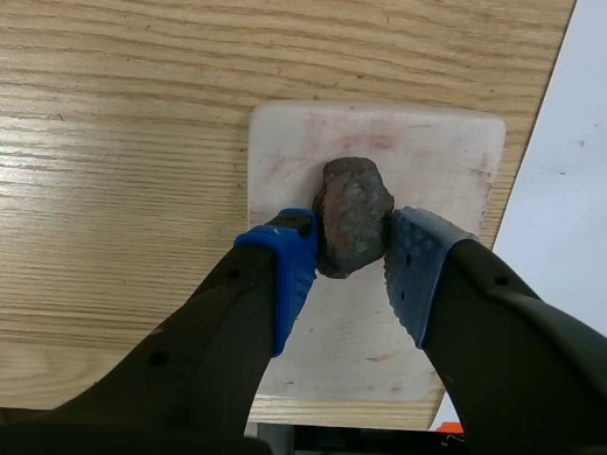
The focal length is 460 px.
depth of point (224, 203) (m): 0.13
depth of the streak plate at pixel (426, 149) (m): 0.11
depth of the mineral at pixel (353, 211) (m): 0.12
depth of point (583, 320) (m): 0.15
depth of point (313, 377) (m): 0.15
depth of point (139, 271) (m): 0.14
